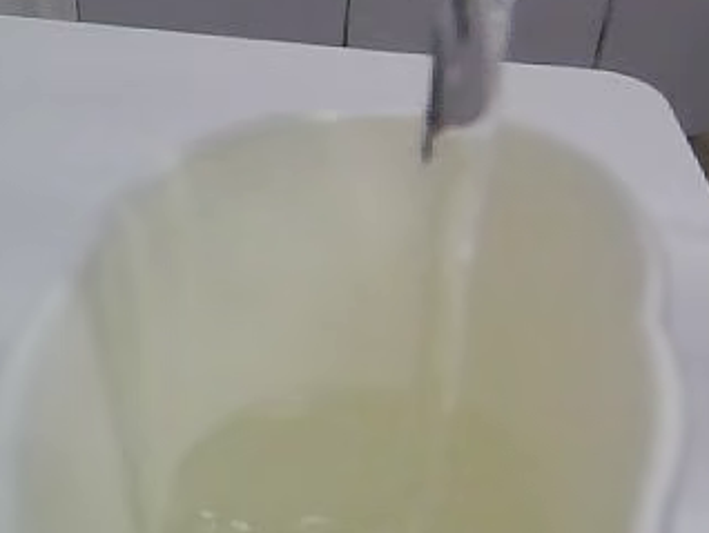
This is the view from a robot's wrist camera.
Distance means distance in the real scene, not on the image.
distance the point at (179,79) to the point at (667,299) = 221 mm
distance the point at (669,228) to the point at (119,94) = 214 mm
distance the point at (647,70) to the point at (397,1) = 415 mm
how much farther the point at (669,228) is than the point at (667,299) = 51 mm
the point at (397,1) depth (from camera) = 1495 mm
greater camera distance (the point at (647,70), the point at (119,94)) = The point at (647,70)
